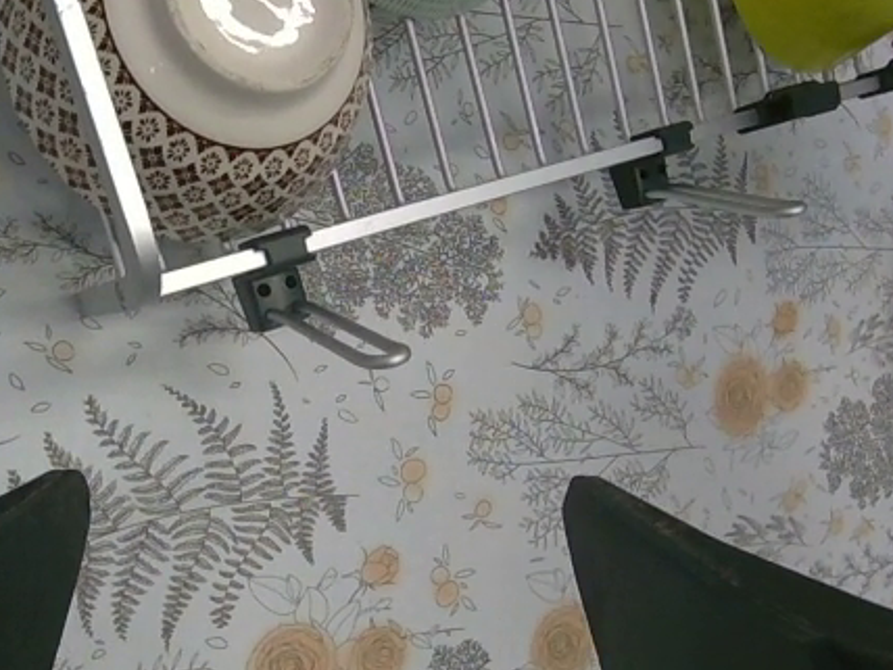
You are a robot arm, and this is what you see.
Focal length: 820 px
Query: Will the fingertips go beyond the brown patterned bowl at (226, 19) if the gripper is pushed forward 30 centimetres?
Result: Yes.
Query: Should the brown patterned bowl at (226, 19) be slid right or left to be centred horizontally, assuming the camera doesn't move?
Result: Right.
